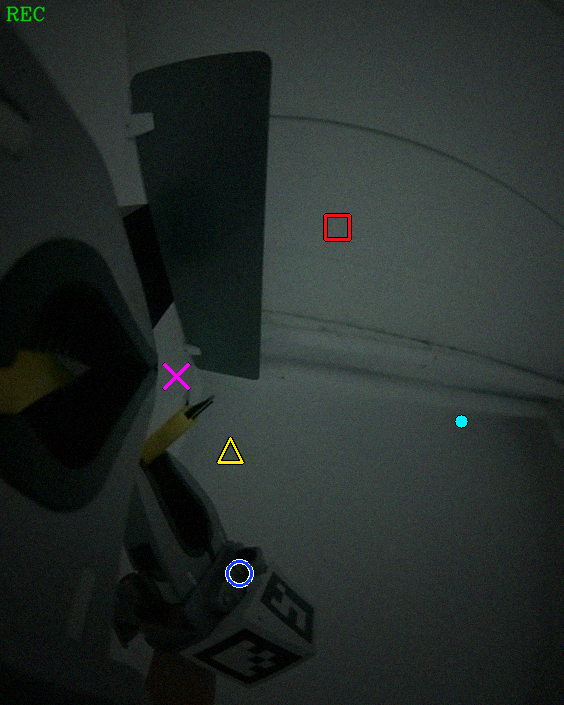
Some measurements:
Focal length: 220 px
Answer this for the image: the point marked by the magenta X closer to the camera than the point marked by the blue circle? No
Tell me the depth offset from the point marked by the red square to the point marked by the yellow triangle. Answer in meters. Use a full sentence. The point marked by the yellow triangle is more remote from the camera than the point marked by the red square by 0.297m.
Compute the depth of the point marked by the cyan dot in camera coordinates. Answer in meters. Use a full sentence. The camera is separated from the point marked by the cyan dot by 0.910m.
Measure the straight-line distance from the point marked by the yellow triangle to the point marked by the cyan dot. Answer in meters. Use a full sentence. The vector from the point marked by the yellow triangle to the point marked by the cyan dot has a length of 1.080m.
